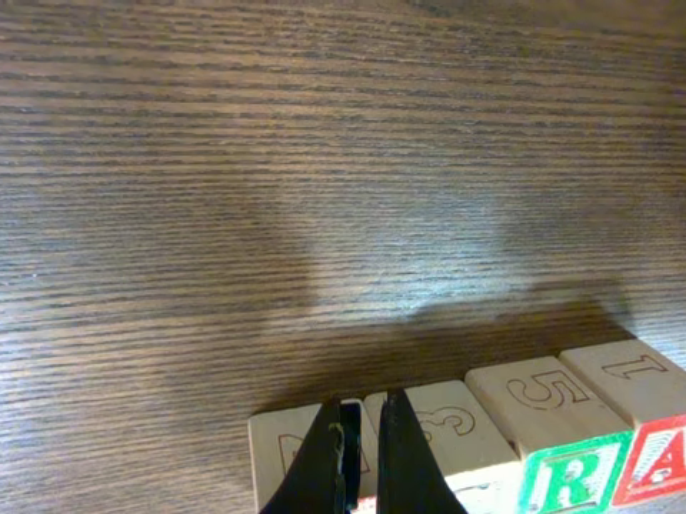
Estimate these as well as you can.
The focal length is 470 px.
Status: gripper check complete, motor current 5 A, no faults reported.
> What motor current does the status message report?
5 A
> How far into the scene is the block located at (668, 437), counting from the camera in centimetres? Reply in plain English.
Estimated at 11.2 centimetres.
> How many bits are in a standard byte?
Eight bits
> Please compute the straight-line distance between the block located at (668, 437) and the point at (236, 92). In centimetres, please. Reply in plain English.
About 12.9 centimetres, straight-line.
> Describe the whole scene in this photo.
A row of pale wooden toy blocks with outlined numbers on top sits on a dark brown wood-grain surface. Some of the blocks have colored letters on their sides, and the dark tips of a gripper reach in from the bottom edge.
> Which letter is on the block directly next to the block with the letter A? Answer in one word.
R
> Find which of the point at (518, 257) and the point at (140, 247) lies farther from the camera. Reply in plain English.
It's the point at (518, 257).
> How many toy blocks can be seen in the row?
There are four blocks.
